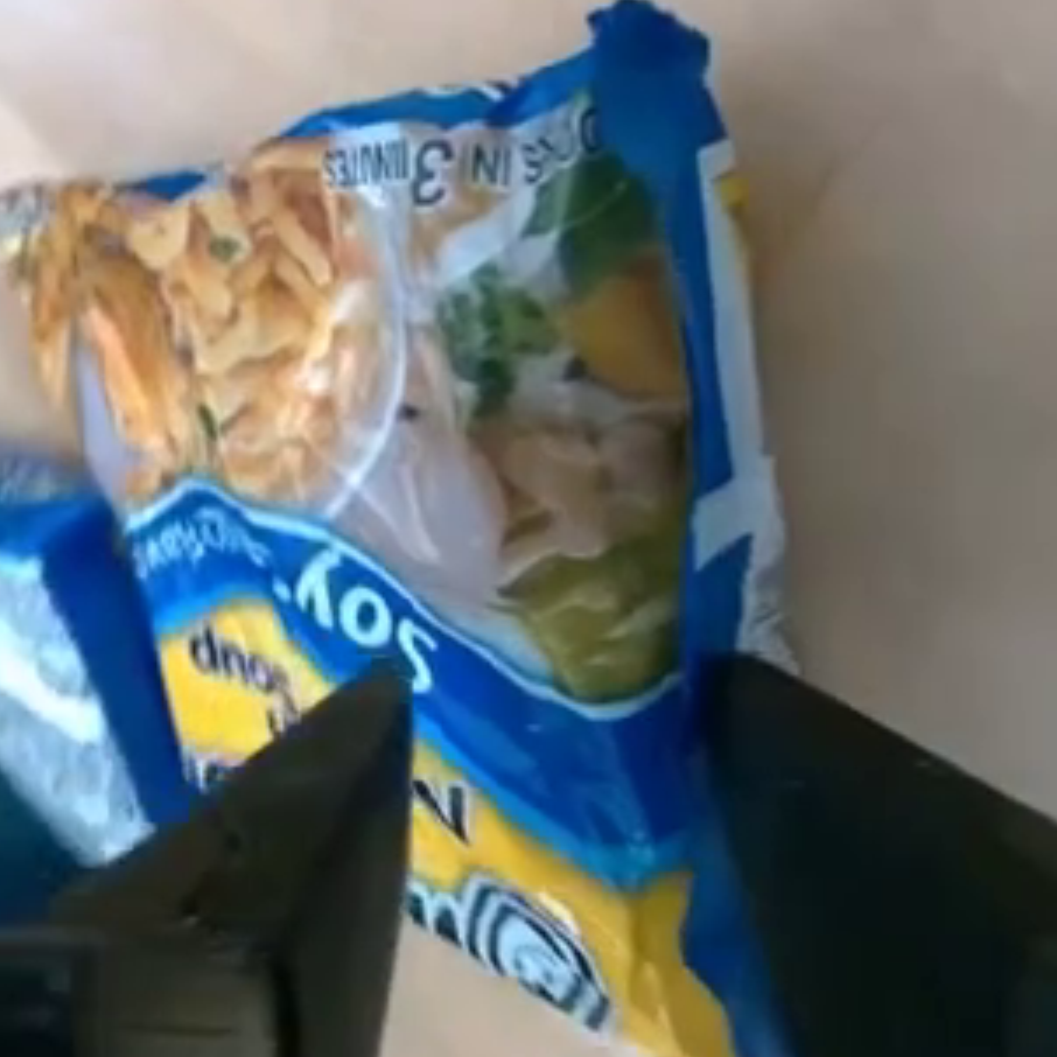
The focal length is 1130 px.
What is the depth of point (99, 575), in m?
0.206
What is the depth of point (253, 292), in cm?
12.4
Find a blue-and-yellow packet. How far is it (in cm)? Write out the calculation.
Pixel: (390, 330)
Opposite edges: (338, 111), (624, 1034)
Apparent size = √((624 - 338)² + (1034 - 111)²) = 966 px
Real size ≈ 9.8 cm
Distance = focal length × real size / apparent size = 1130 × 9.8 / 966 = 11.5 cm
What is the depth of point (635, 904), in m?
0.110
